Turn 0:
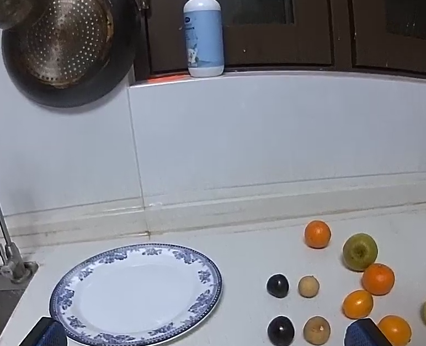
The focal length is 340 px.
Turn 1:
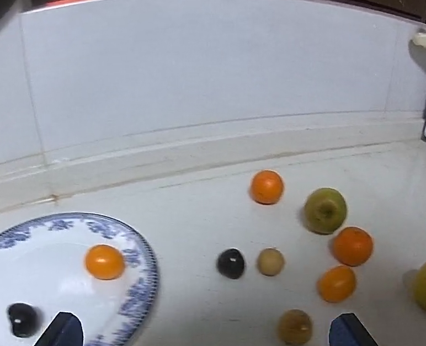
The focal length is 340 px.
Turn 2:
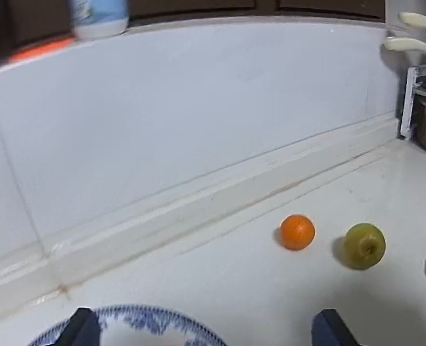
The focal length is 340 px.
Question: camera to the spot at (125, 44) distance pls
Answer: 31.3 cm

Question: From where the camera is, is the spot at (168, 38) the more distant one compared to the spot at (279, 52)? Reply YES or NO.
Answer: NO

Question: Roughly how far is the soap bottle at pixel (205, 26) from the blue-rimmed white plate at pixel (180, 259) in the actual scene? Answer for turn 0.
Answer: 35.5 cm

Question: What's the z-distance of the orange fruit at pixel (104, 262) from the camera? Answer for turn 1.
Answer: 28.3 cm

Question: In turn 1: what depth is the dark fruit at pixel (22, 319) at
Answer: 22.3 cm

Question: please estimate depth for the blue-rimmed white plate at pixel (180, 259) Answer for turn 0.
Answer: 46.1 cm

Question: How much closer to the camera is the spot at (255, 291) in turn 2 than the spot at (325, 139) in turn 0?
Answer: 23.7 cm

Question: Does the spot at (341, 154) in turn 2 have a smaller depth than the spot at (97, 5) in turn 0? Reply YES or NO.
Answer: NO

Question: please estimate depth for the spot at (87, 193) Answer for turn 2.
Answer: 34.4 cm

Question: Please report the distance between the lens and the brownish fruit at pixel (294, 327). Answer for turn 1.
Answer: 22.8 cm

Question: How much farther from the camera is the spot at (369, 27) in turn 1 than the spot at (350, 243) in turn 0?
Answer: 7.6 cm

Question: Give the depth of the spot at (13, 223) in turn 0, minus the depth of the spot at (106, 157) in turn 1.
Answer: 10.7 cm

